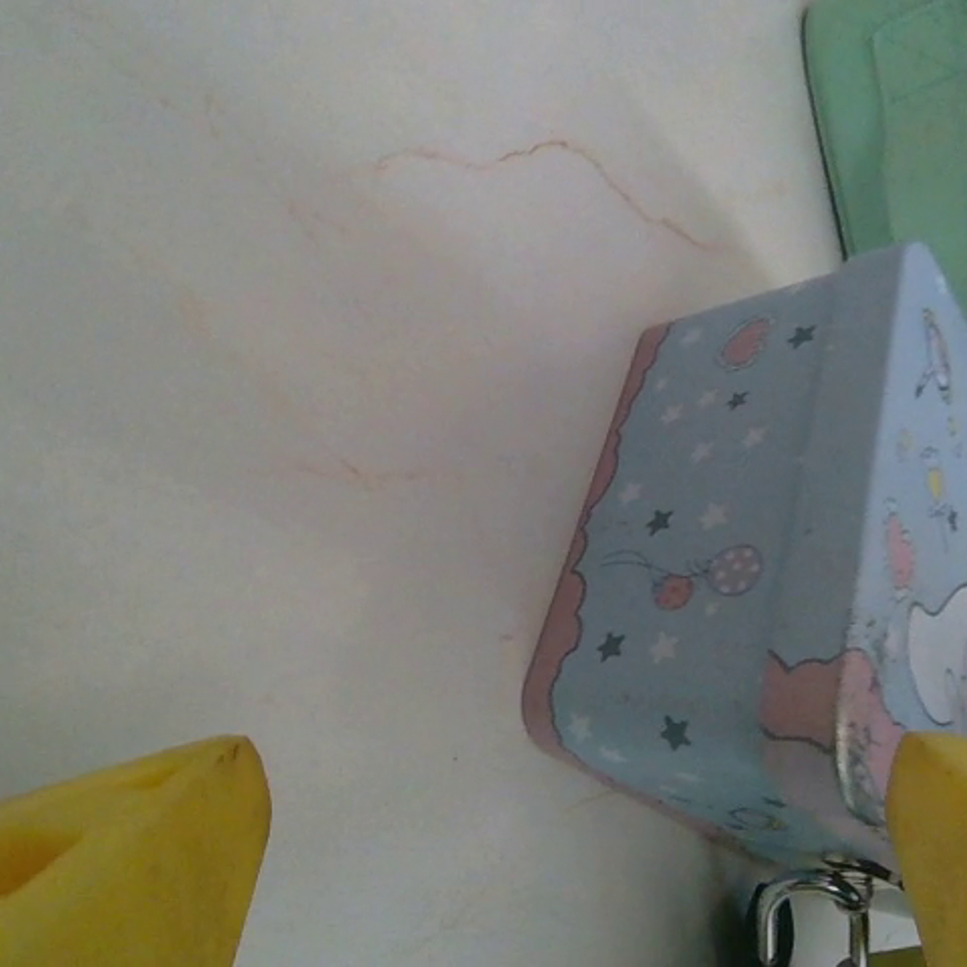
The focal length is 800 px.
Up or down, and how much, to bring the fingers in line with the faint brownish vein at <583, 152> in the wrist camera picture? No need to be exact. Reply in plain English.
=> For the arm to point straight at the faint brownish vein at <583, 152>, its up/down shift in the gripper's own frame is 6 cm up.
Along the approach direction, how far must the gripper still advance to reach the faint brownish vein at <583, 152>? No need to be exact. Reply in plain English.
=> The along-axis distance from the fingertips to the faint brownish vein at <583, 152> works out to 16 cm.
